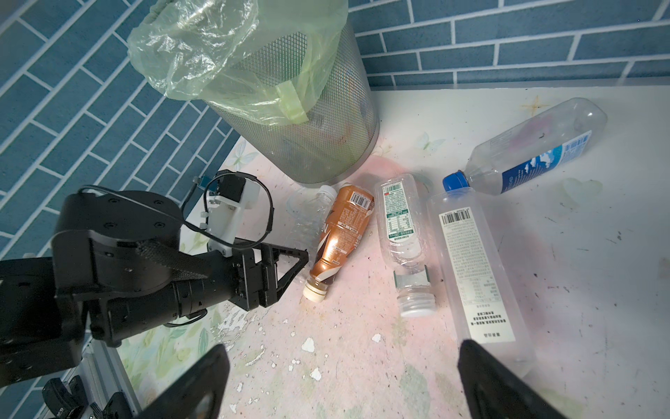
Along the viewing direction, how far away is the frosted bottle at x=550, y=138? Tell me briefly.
In this image, the depth of the frosted bottle at x=550, y=138 is roughly 25.8 cm.
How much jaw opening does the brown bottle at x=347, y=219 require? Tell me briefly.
A gripper closing on the brown bottle at x=347, y=219 needs an opening of about 4.8 cm.
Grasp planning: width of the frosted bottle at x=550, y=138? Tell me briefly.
The breadth of the frosted bottle at x=550, y=138 is about 5.9 cm.
